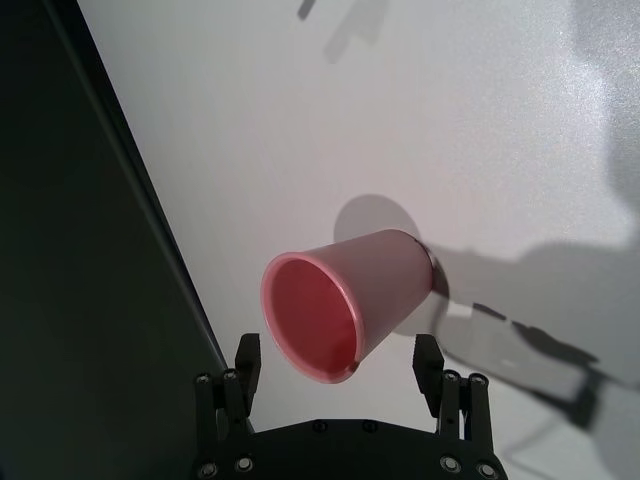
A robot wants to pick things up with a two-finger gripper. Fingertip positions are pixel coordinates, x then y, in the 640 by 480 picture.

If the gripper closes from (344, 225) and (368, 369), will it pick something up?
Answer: Yes

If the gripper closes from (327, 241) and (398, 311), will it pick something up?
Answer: No

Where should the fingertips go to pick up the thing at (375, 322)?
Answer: [[305, 225], [385, 375]]

